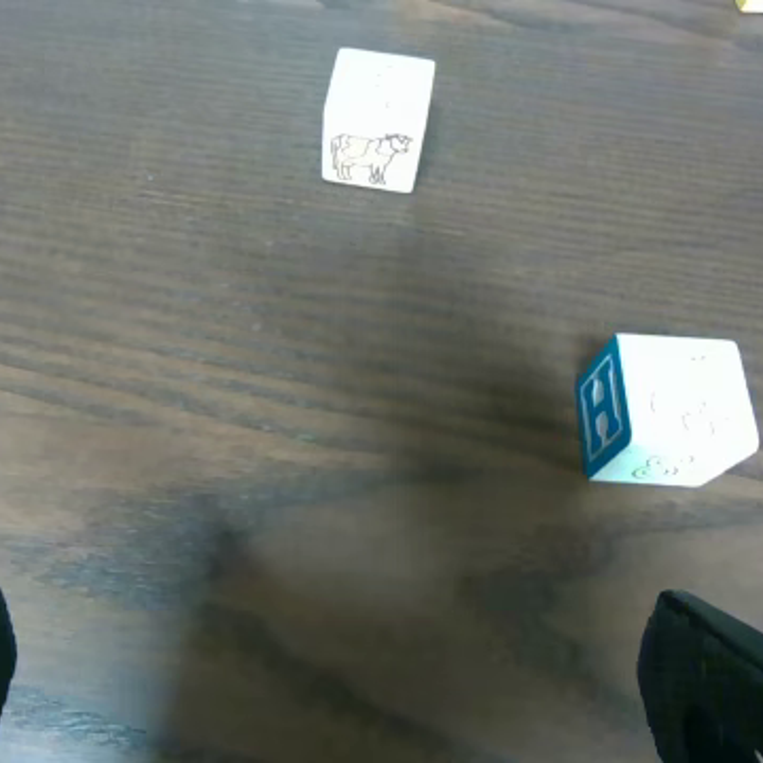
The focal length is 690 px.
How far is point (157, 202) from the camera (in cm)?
22.4
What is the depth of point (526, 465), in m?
0.190
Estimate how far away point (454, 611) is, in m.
0.174
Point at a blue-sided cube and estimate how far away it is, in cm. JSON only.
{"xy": [664, 410], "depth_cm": 16.4}
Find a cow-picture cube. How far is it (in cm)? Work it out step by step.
Position in the image: (378, 121)
Endpoints: (364, 187), (385, 53)
Apparent span = √((385 − 364)² + (187 − 53)²) = 136 px
Physical span ≈ 4.0 cm
Distance = focal length × physical span / apparent span = 690 × 4.0 / 136 = 20.3 cm
